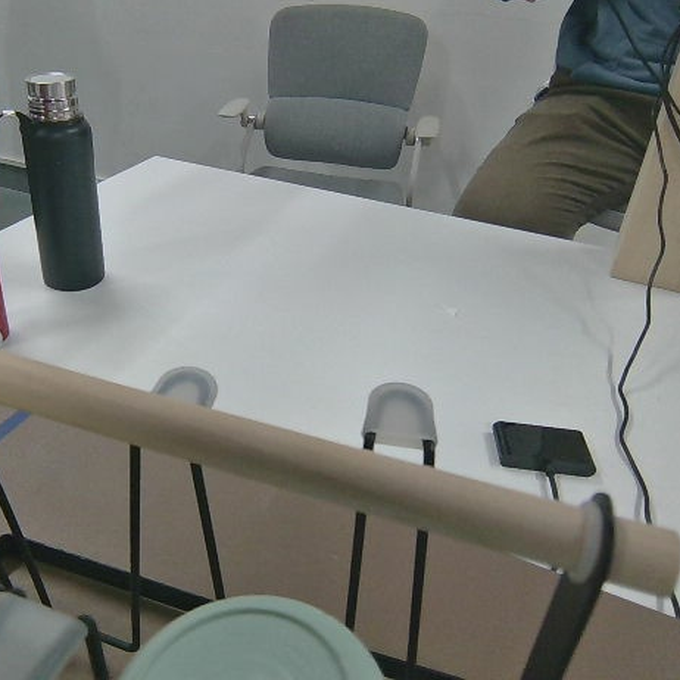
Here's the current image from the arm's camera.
Suppose the dark bottle @ <55, 134> gets flicked horizontally so it crosses the whole picture before leaving. Does it go left or right? Right.
To blur out the dark bottle @ <55, 134> for privacy, which half of the image can stay sharp, left or right? Right.
